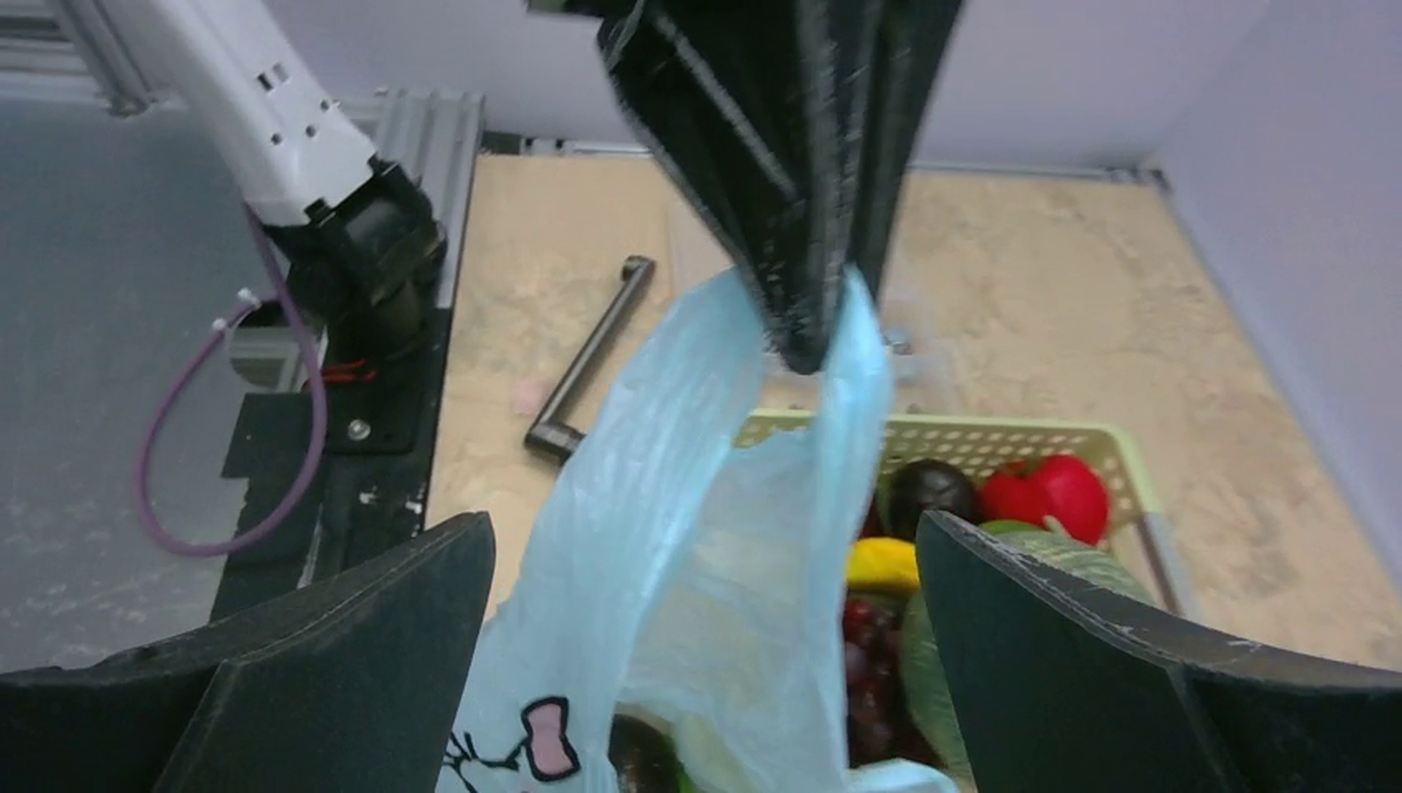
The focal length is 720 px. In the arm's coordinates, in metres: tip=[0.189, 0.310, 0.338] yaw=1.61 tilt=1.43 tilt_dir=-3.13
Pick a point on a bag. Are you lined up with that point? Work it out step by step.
Bag: pixel (723, 620)
Going straight down, the gripper lands at: (677, 627)
Error right in the picture: about 0.012 m
Error up in the picture: about 0.002 m
Picture right, in the arm's axes = (cos(yaw), sin(yaw)) = (cos(1.61), sin(1.61)) = (-0.039, 0.999)
Picture up, in the arm's axes = (-sin(yaw), cos(yaw)) = (-0.999, -0.039)
Move = error right * picture right + error up * picture up = 0.012 * (-0.039, 0.999) + 0.002 * (-0.999, -0.039) = (-0.002, 0.012) m
Goal = tip + move = (0.189, 0.310) + (-0.002, 0.012) = (0.187, 0.322) m
Length of the move = sqrt((-0.002)^2 + 0.012^2) = 0.012 m
Lined up (within 0.02 m)? 0.012 < 0.02, so yes
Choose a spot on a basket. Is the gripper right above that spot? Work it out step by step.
Basket: pixel (971, 441)
Going straight down, the gripper lands at: (677, 627)
Error right in the picture: about 0.209 m
Error up in the picture: about 0.190 m
Picture right, in the arm's axes = (cos(yaw), sin(yaw)) = (cos(1.61), sin(1.61)) = (-0.039, 0.999)
Picture up, in the arm's axes = (-sin(yaw), cos(yaw)) = (-0.999, -0.039)
Move = error right * picture right + error up * picture up = 0.209 * (-0.039, 0.999) + 0.190 * (-0.999, -0.039) = (-0.198, 0.201) m
Goal = tip + move = (0.189, 0.310) + (-0.198, 0.201) = (-0.009, 0.511) m
Length of the move = sqrt((-0.198)^2 + 0.201^2) = 0.282 m
Lined up (within 0.02 m)? 0.282 >= 0.02, so no
